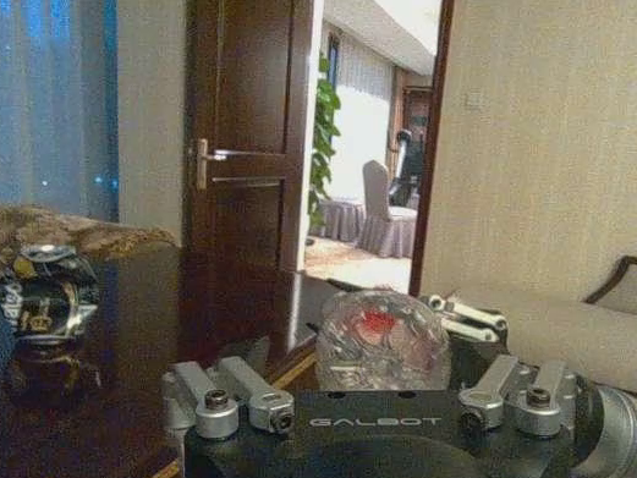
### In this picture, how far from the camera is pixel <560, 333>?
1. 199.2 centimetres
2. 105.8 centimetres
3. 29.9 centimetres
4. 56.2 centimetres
1. 199.2 centimetres

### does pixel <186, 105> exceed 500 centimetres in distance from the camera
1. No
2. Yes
1. No

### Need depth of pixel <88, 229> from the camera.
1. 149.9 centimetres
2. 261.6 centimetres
1. 149.9 centimetres

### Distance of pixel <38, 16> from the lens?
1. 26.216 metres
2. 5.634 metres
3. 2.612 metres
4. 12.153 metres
3. 2.612 metres

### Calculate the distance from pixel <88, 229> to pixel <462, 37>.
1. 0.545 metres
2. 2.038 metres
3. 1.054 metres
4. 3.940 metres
2. 2.038 metres

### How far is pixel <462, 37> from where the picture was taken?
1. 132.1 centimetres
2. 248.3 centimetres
2. 248.3 centimetres

